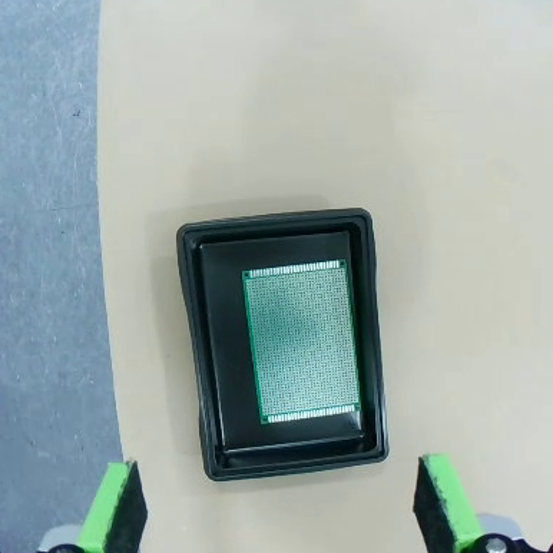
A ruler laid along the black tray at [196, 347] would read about 19 cm.
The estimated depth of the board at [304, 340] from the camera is 39 cm.
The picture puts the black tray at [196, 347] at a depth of 36 cm.
